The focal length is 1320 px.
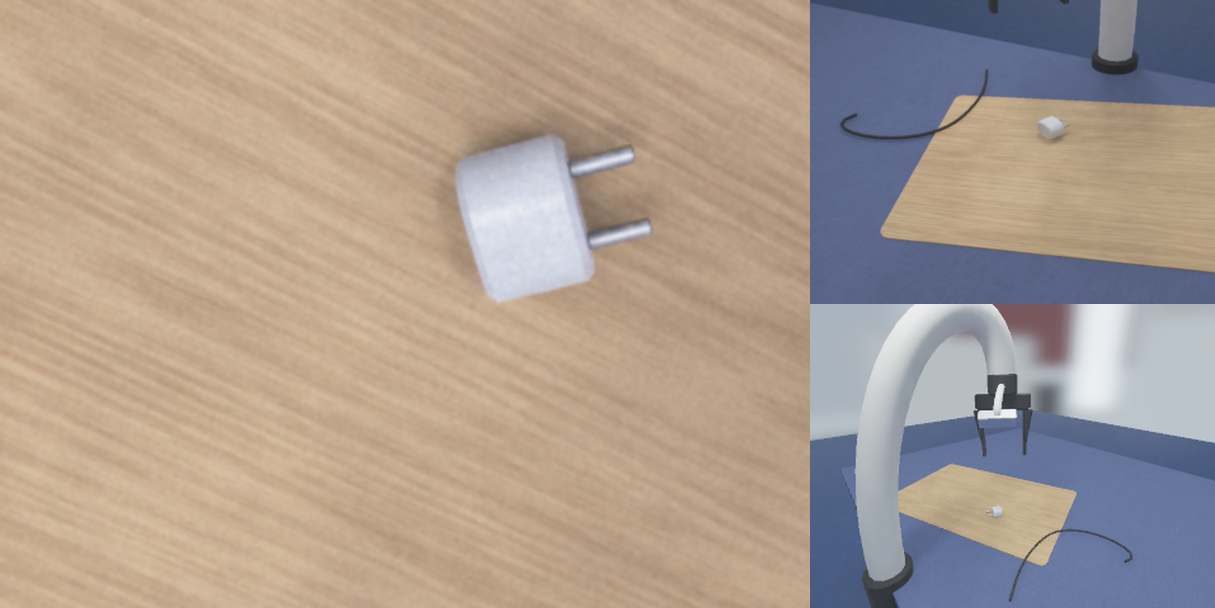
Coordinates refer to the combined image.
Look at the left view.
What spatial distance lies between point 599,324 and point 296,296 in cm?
7.8

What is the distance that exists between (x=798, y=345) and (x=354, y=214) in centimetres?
11.9

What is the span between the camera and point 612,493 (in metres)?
0.363

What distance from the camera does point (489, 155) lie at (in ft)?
0.996

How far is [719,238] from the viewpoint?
325 millimetres

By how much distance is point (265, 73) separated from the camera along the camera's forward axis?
31.1 centimetres

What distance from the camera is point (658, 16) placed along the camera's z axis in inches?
11.79

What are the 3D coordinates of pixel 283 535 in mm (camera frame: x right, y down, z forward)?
(-35, 66, 376)

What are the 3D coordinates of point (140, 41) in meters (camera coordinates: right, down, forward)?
(-0.061, -0.061, 0.309)

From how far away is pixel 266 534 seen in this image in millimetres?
376

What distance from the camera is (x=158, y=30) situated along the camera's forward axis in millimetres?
307

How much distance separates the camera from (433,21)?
11.92 inches

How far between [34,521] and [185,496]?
46 millimetres

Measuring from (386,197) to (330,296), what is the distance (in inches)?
1.24
